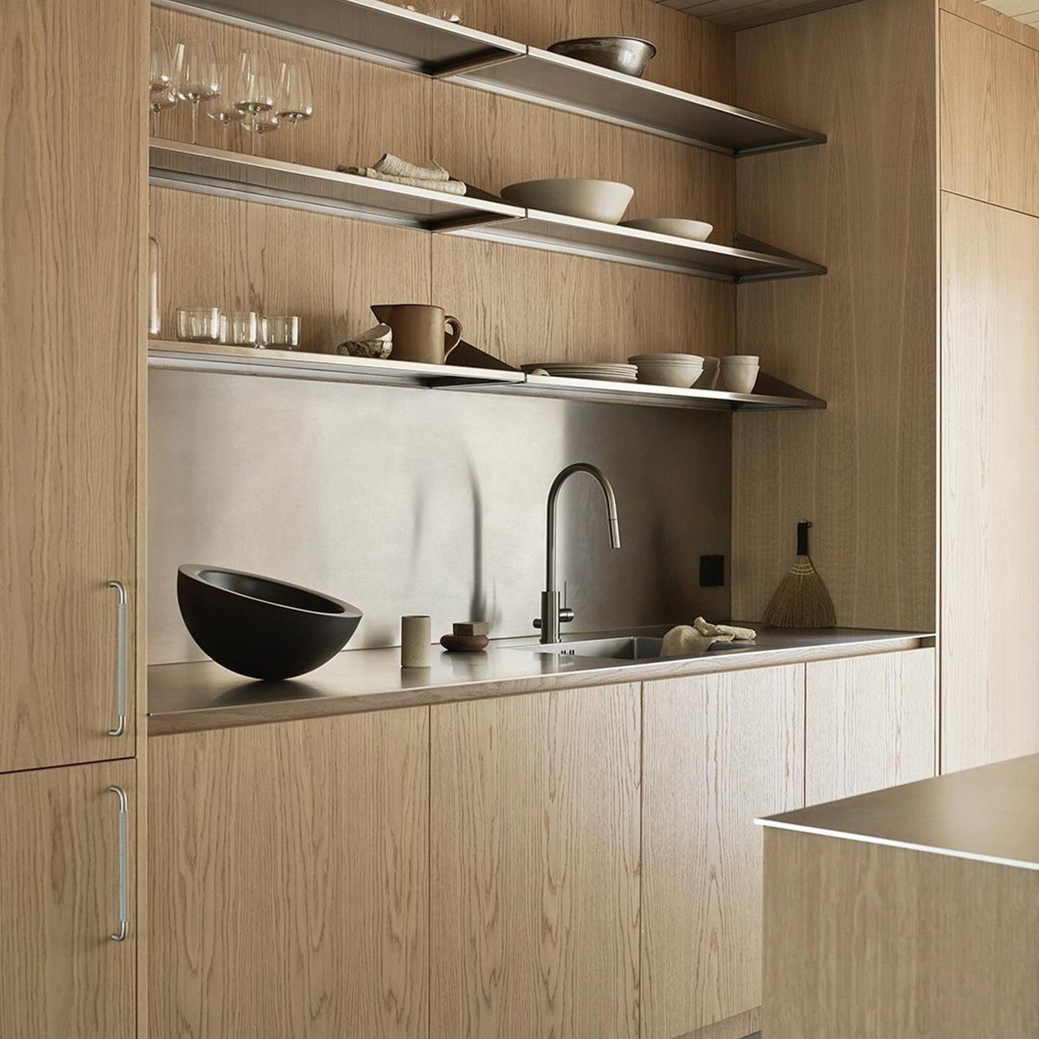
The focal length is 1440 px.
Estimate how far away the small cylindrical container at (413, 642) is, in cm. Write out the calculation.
Edge pixels: (416, 615), (415, 669)
True span ≈ 11.1 cm
Span in the image = √((416 - 415)² + (669 - 615)²) = 54 px
Depth = focal length · true span / span in the image = 1440 · 11.1 / 54 = 296.0 cm
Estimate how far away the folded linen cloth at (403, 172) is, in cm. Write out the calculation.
Edge pixels: (339, 168), (466, 192)
True span ≈ 27.3 cm
Span in the image = √((466 - 339)² + (192 - 168)²) = 129 px
Depth = focal length · true span / span in the image = 1440 · 27.3 / 129 = 304.7 cm
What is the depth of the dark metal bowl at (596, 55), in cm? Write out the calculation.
Edge pixels: (549, 45), (644, 72)
True span ≈ 23.9 cm
Span in the image = √((644 - 549)² + (72 - 45)²) = 99 px
Depth = focal length · true span / span in the image = 1440 · 23.9 / 99 = 347.6 cm
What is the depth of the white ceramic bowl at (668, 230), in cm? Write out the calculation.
Edge pixels: (624, 220), (711, 234)
True span ≈ 22.8 cm
Span in the image = √((711 - 624)² + (234 - 220)²) = 88 px
Depth = focal length · true span / span in the image = 1440 · 22.8 / 88 = 373.1 cm
